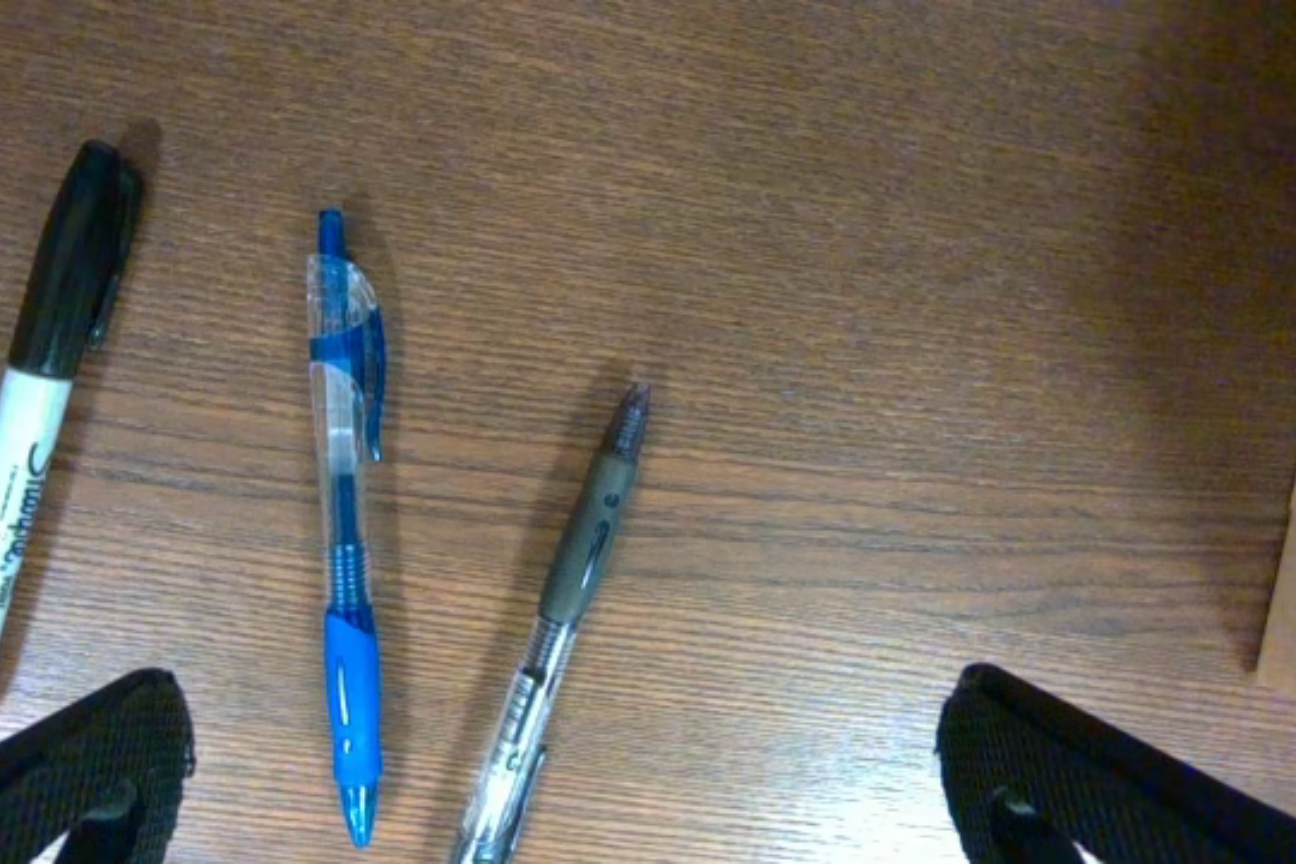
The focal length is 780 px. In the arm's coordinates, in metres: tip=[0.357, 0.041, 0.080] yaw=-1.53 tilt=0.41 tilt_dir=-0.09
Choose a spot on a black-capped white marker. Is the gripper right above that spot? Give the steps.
Black-capped white marker: pixel (32, 433)
Going straight down, the gripper lands at: (552, 563)
Gap right in the picture ≈ -0.111 m
Gap up in the picture ≈ 0.029 m
Picture right, in the arm's axes = (cos(yaw), sin(yaw)) = (cos(-1.53), sin(-1.53)) = (0.041, -0.999)
Picture up, in the arm's axes = (-sin(yaw), cos(yaw)) = (0.999, 0.041)
Move = gap right * picture right + gap up * picture up = -0.111 * (0.041, -0.999) + 0.029 * (0.999, 0.041) = (0.024, 0.112) m
Goal = tip + move = (0.357, 0.041) + (0.024, 0.112) = (0.381, 0.153) m
Distance to move = sqrt(0.024^2 + 0.112^2) = 0.115 m
Lined up (within 0.02 m)? 0.115 >= 0.02, so no
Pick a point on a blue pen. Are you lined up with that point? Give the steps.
Blue pen: pixel (349, 603)
Going straight down, the gripper lands at: (552, 563)
Gap right in the picture ≈ -0.045 m
Gap up in the picture ≈ -0.009 m
Picture right, in the arm's axes = (cos(yaw), sin(yaw)) = (cos(-1.53), sin(-1.53)) = (0.041, -0.999)
Picture up, in the arm's axes = (-sin(yaw), cos(yaw)) = (0.999, 0.041)
Move = gap right * picture right + gap up * picture up = -0.045 * (0.041, -0.999) + (-0.009) * (0.999, 0.041) = (-0.011, 0.045) m
Goal = tip + move = (0.357, 0.041) + (-0.011, 0.045) = (0.346, 0.086) m
Distance to move = sqrt((-0.011)^2 + 0.045^2) = 0.046 m
Lined up (within 0.02 m)? 0.046 >= 0.02, so no
